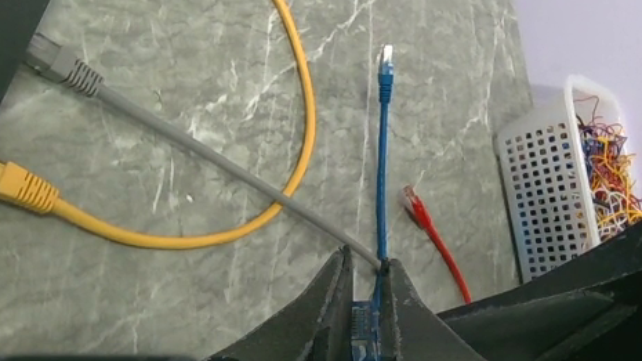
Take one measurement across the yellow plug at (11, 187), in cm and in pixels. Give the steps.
Actual size: about 1.4 cm
Edge pixels: (7, 201), (19, 167)
Size in the image = sqrt((19 - 7)^2 + (201 - 167)^2) = 36 px
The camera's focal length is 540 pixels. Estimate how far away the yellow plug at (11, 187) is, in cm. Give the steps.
Distance = focal length * actual size / size in the image = 540 * 1.4 / 36 = 21.0 cm
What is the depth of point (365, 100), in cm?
43.6
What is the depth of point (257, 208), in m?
0.33
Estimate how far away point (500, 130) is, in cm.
63.0
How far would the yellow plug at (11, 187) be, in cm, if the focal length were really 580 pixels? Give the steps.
Distance = focal length * actual size / size in the image = 580 * 1.4 / 36 = 22.6 cm
